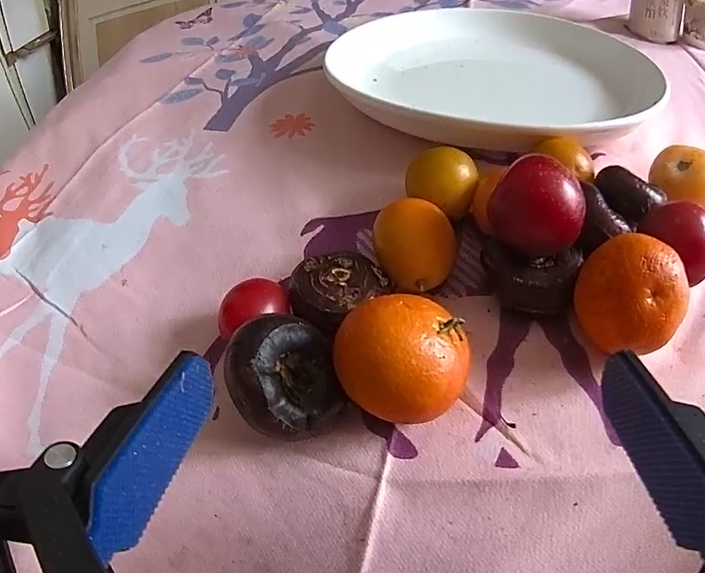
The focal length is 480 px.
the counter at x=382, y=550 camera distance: 133 mm
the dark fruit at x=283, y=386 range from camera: 150 mm
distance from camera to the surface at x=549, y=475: 141 mm
